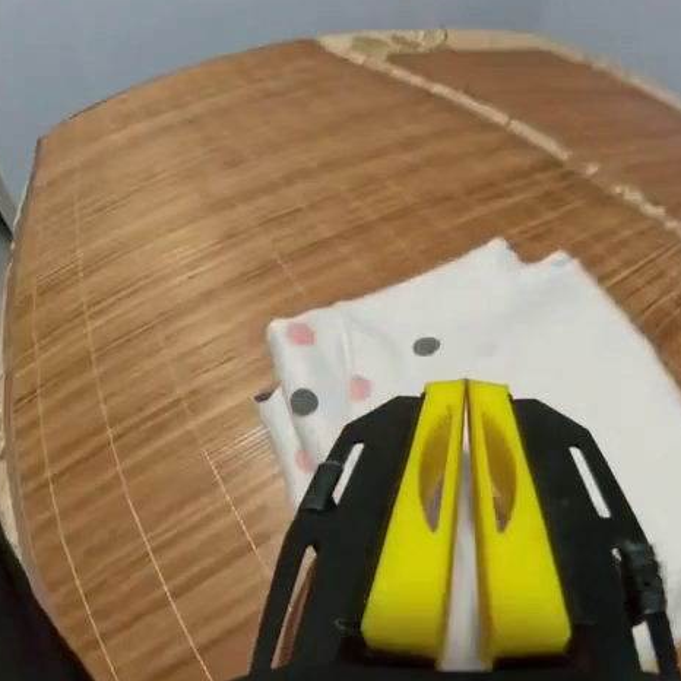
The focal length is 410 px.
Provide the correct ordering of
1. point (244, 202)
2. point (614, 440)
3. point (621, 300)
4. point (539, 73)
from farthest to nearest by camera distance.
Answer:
1. point (539, 73)
2. point (244, 202)
3. point (621, 300)
4. point (614, 440)

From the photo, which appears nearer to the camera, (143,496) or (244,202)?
(143,496)

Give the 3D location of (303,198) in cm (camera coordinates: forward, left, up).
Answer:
(64.7, 6.6, 22.2)

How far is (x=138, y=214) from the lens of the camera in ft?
2.263

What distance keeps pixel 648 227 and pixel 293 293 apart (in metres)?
0.576

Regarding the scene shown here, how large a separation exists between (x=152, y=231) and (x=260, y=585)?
0.550 m

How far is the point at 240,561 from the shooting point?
0.322m

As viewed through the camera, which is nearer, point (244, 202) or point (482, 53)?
point (244, 202)

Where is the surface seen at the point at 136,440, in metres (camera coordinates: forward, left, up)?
(0.409, 0.217, -0.095)

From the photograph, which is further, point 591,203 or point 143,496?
point 591,203

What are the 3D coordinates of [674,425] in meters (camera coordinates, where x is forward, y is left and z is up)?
(0.299, -0.314, -0.077)

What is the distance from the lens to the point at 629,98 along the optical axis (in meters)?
1.022

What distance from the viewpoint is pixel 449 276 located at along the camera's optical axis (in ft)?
1.543

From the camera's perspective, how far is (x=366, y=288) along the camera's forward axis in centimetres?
50.5

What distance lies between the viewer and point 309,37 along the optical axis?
143.5 centimetres

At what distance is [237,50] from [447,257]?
1448mm

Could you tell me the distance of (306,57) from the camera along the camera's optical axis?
4.093 ft

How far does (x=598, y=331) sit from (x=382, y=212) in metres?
0.354

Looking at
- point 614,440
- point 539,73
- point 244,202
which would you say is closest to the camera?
point 614,440

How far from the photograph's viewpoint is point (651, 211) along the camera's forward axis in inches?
22.84

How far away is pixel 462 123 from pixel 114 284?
0.726 metres

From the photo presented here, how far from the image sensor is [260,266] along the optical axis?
1.809 feet

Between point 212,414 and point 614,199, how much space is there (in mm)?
710
